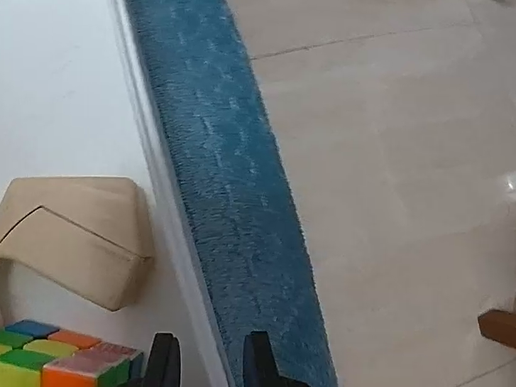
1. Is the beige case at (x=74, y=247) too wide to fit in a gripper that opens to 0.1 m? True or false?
False.
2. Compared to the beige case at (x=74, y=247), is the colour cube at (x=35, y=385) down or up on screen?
Down.
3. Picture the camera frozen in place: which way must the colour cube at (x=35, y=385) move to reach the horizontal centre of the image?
Right.
